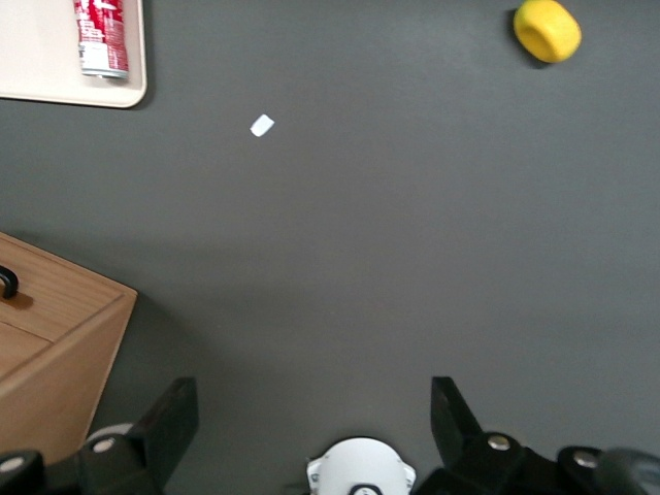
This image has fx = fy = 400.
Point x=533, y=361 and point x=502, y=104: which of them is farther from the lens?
point x=533, y=361

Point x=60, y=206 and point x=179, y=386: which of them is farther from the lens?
point x=60, y=206

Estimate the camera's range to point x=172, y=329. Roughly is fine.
625 mm

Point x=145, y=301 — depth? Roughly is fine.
612 mm

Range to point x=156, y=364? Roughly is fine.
643 mm

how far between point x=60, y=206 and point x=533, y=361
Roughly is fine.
760 mm

